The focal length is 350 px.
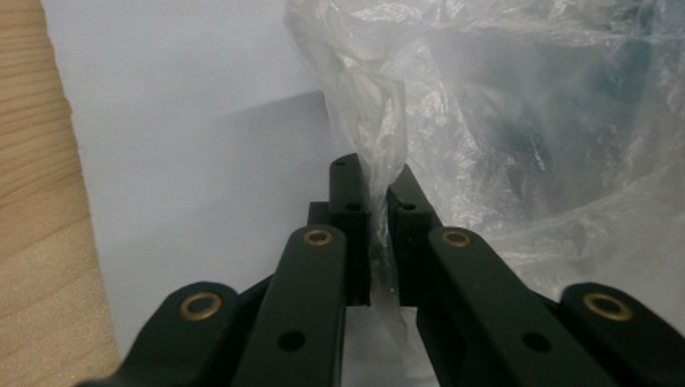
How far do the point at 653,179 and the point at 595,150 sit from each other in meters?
0.024

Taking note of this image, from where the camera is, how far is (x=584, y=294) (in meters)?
0.061

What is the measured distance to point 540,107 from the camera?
0.152 metres

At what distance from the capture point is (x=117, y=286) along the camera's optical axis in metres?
0.099

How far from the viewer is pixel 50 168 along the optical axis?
115 mm

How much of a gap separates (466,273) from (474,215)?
6.9cm

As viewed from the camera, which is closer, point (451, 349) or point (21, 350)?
point (451, 349)

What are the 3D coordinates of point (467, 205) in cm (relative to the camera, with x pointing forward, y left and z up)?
(13.0, -4.6, -0.4)

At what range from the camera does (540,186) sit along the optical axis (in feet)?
0.457

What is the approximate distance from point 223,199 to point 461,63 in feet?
0.374

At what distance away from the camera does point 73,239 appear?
0.356ft

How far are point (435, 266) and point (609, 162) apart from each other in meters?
0.123

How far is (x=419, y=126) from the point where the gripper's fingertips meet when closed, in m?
0.044

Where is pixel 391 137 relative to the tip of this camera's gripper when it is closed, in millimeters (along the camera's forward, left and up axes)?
(-8, -5, 18)

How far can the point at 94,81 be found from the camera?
11.6 centimetres

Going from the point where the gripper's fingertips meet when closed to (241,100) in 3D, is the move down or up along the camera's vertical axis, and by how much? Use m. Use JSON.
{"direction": "up", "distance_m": 0.036}

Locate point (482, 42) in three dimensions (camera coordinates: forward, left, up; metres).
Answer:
(0.154, -0.062, 0.067)

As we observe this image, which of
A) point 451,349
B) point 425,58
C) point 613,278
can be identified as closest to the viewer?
point 451,349

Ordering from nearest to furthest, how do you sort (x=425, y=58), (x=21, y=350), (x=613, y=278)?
(x=21, y=350) < (x=613, y=278) < (x=425, y=58)

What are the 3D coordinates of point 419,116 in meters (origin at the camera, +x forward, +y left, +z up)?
(0.140, -0.031, 0.031)

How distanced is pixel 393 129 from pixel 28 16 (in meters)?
0.150

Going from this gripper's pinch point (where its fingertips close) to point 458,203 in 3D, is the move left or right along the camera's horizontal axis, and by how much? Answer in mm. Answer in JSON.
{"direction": "right", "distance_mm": 33}

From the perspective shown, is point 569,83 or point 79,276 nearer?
point 79,276

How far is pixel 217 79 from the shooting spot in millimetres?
127

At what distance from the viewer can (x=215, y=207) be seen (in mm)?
110

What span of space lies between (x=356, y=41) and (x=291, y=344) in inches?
4.82

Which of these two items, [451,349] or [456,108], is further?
[456,108]
